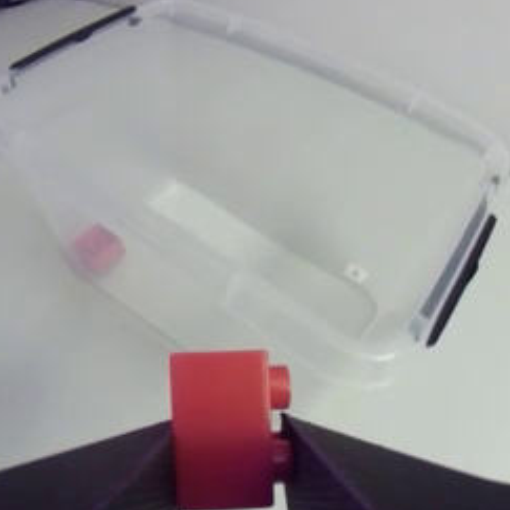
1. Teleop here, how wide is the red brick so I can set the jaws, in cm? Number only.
2.1
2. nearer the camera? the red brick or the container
red brick
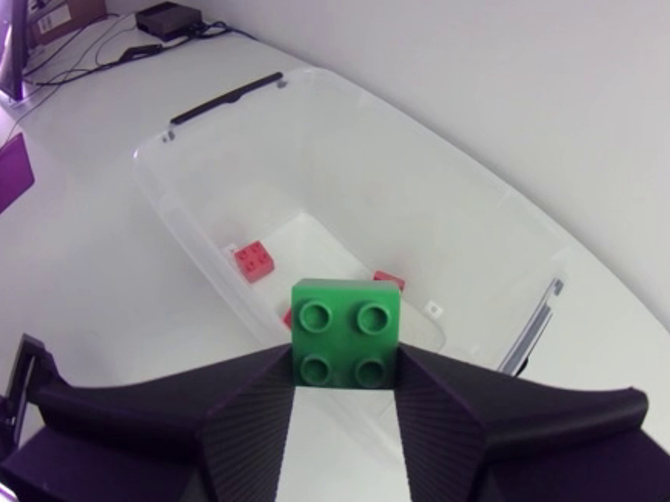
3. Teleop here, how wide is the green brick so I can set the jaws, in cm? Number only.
3.0
